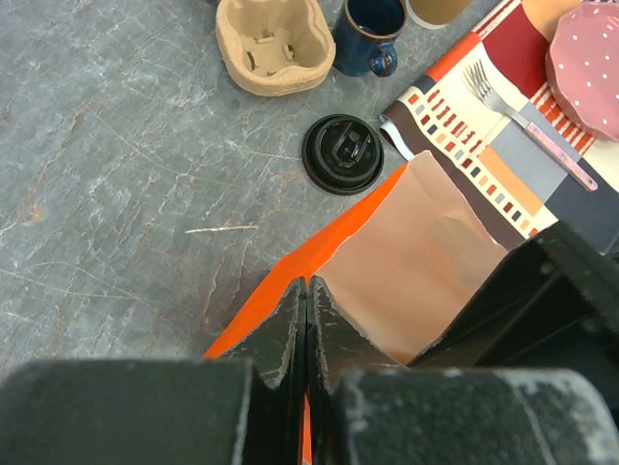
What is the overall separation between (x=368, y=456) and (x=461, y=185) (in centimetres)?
48.2

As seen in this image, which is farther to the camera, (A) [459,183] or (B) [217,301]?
(A) [459,183]

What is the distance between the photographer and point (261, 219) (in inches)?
16.66

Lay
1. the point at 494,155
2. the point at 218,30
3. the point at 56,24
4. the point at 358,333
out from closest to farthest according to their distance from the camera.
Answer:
the point at 358,333
the point at 218,30
the point at 56,24
the point at 494,155

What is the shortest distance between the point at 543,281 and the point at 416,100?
38.0 cm

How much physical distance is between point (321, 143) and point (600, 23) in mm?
437

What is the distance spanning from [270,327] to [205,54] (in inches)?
16.44

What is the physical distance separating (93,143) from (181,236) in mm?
124

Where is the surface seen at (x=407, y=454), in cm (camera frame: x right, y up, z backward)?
(0.7, -1.6, -2.9)

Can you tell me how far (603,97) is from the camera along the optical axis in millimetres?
534

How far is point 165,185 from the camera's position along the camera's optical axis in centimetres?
41.0

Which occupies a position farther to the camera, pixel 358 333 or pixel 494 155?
pixel 494 155

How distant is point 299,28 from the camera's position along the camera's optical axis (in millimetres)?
424

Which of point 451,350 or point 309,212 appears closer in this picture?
point 451,350

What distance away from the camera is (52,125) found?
0.399 m

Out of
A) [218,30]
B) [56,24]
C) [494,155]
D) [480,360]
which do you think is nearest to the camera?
[480,360]

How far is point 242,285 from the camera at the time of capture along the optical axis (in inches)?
16.05

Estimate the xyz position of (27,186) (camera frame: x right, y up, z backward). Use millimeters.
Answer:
(-259, 42, -384)

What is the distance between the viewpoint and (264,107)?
1.465 ft

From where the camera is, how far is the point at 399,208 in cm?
16.1

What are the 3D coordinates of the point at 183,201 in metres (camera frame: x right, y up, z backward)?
(-0.122, 0.030, -0.411)

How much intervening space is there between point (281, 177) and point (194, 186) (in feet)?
0.287

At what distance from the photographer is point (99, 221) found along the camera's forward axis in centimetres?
39.2
